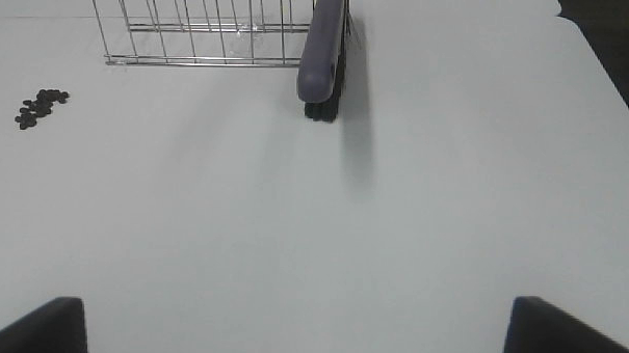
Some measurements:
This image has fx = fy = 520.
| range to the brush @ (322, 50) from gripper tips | 33.8 centimetres |
